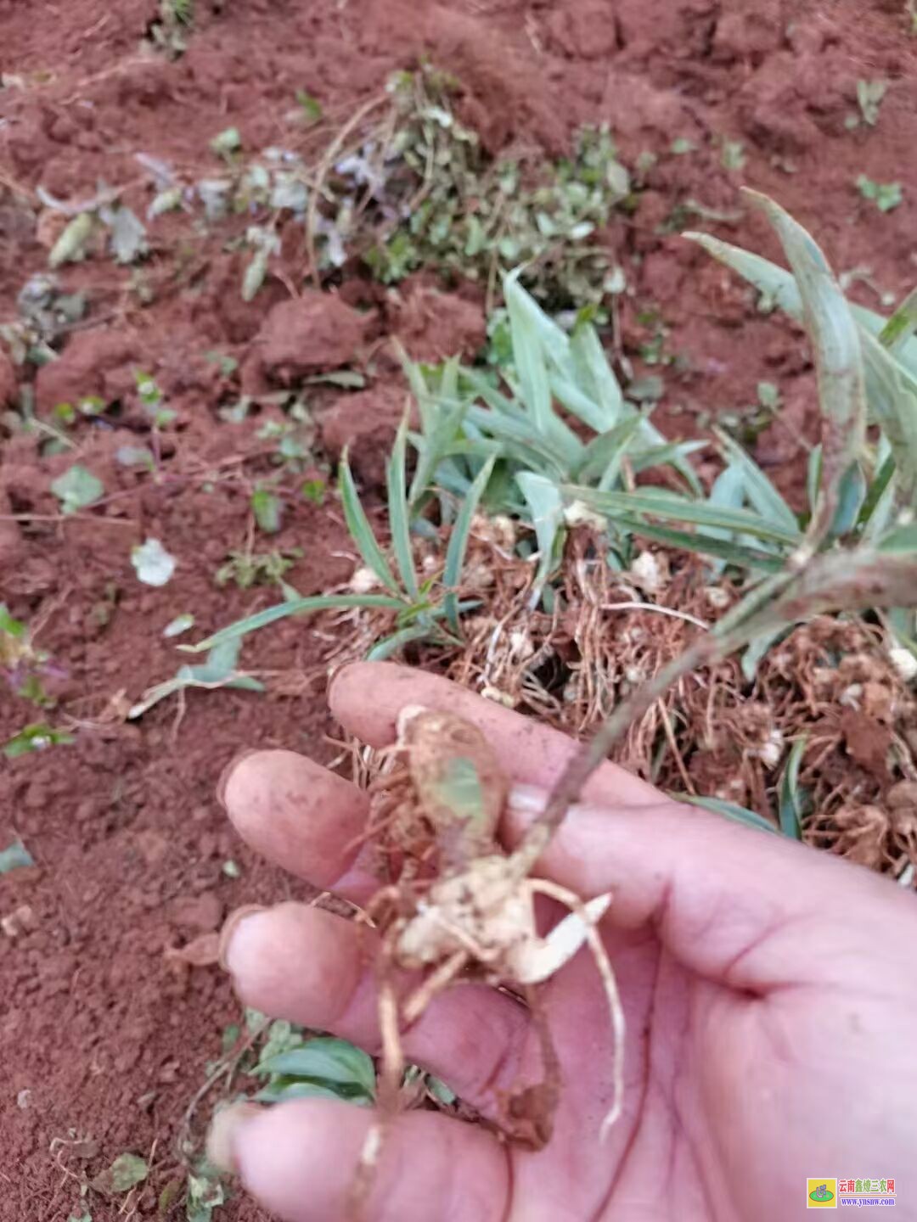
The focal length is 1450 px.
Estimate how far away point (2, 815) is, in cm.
38.9
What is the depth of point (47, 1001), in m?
0.367
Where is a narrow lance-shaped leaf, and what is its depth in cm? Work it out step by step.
Pixel: (829, 363)
Endpoints: (778, 204), (827, 535)
Size in pixels = √((827 − 778)² + (535 − 204)²) = 335 px
Physical size ≈ 6.4 cm
Depth = focal length × physical size ÷ size in pixels = 1450 × 6.4 ÷ 335 = 27.7 cm
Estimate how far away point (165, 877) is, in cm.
38.5
